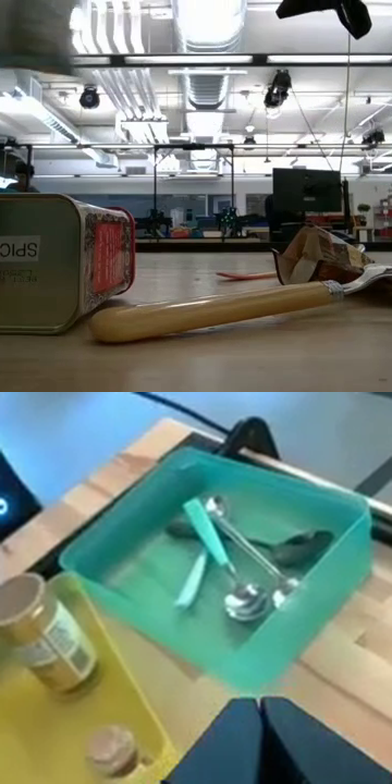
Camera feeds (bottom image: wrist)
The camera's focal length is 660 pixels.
### What's farther from the viewpoint: the spot at pixel 315,740 or the spot at pixel 344,417?
the spot at pixel 344,417

### 50 inches — is the yellow tray near 0,766 closer than that to the camera? Yes or no?
yes

### farther from camera: the small jar near 45,634 or the green bin near 222,565?
the green bin

### How far apart are the small jar near 45,634 and the spot at pixel 374,628 in real space, point to point?
about 10.7 inches

### How far away does the spot at pixel 374,628 sit from the point where this was shot?
about 21.0 inches

### What is the true 3D distance from the green bin near 222,565 to the yellow tray near 0,766?
about 10.8 inches

### Would the spot at pixel 159,636 be more than 48 inches from the camera in this shot? Yes or no?
no

### How far back from the lens is the spot at pixel 169,529?
about 28.4 inches

